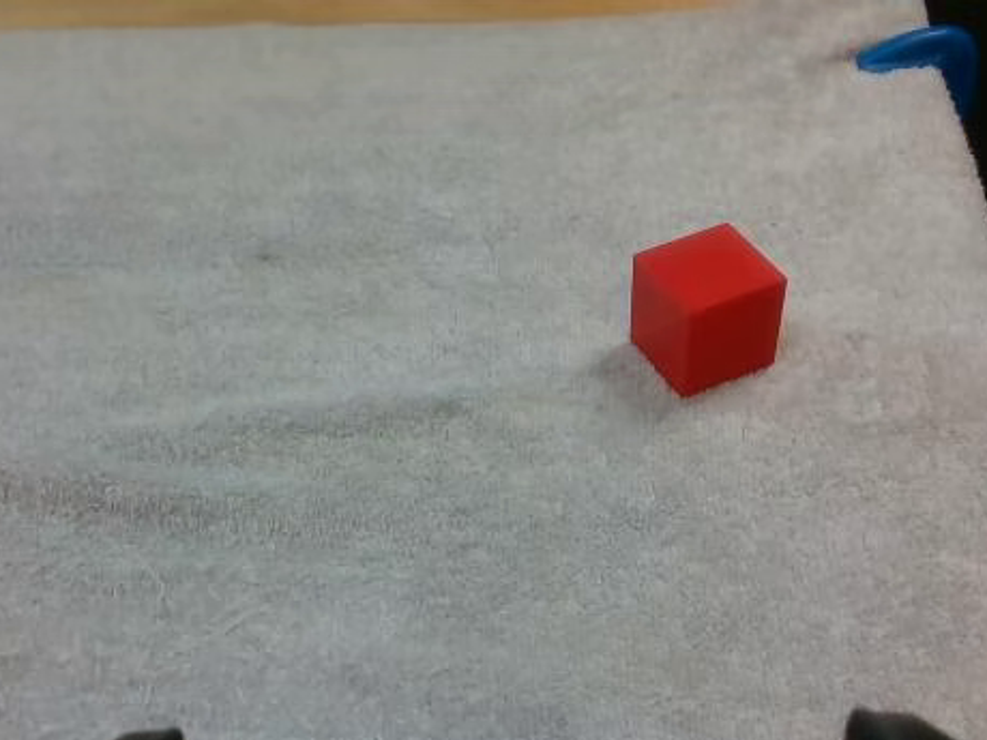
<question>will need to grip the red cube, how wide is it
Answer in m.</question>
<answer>Around 0.061 meters</answer>
